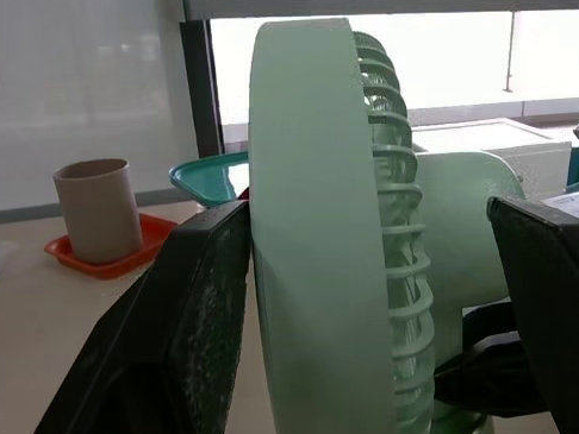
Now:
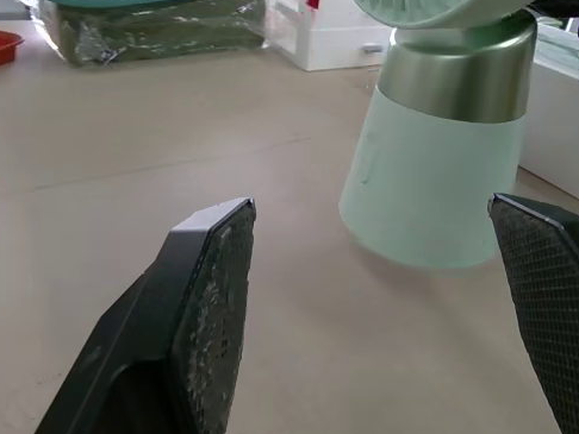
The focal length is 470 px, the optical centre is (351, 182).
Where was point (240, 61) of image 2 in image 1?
hidden
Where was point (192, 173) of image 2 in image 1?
hidden
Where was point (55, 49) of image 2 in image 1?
hidden
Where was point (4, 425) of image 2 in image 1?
out of view
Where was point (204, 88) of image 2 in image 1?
hidden
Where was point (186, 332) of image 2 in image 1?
on the gripper
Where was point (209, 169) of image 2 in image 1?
hidden
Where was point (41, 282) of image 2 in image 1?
out of view
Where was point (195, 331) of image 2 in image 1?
on the gripper
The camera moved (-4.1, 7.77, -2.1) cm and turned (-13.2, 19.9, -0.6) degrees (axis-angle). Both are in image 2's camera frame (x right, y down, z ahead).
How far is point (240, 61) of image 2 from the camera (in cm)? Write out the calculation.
In image 1: hidden, so can't triangulate
Depth by eye: about 53.3 cm
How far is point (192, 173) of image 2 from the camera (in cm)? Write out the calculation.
In image 1: hidden, so can't triangulate
Depth by eye: about 32.5 cm
